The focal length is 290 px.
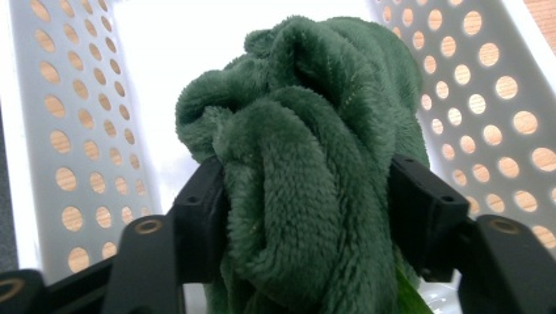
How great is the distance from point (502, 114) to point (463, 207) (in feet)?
0.212

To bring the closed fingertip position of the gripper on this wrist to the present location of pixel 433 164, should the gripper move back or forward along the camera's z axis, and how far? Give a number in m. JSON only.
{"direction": "forward", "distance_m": 0.040}

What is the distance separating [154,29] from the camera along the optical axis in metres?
0.176

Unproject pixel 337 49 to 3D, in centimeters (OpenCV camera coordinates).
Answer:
(1.8, -3.3, 8.7)

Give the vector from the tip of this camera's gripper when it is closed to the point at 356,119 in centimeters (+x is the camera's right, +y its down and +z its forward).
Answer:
(1.3, -1.8, -3.1)

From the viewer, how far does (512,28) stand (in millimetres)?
95

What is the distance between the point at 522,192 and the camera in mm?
109

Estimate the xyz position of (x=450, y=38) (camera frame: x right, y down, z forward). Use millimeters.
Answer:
(73, -51, 120)

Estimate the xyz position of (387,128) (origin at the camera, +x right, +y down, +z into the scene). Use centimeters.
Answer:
(3.1, -0.8, 8.0)

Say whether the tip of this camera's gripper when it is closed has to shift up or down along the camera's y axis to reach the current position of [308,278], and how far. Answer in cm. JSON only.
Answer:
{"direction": "down", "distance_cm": 1.8}

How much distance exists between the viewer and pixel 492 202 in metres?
0.124

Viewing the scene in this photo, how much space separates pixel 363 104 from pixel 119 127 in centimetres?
11.9

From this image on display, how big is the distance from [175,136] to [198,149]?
0.248 feet

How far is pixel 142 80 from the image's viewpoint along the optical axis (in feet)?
0.557

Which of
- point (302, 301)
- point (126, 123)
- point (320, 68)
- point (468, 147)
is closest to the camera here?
point (302, 301)

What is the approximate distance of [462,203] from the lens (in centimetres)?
6.6

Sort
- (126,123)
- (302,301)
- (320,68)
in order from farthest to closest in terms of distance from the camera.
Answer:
(126,123) > (320,68) > (302,301)

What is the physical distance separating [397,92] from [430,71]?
0.026 m

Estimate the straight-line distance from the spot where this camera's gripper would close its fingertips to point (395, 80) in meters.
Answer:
0.063

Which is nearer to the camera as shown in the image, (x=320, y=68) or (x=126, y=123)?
(x=320, y=68)

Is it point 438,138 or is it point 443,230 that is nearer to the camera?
point 443,230

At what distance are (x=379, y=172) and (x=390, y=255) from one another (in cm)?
2.0

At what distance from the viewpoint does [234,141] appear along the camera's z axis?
0.213ft

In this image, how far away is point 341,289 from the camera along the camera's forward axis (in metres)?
0.060

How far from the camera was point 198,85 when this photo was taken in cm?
9.8

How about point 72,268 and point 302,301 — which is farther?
point 72,268

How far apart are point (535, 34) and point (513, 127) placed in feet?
0.104
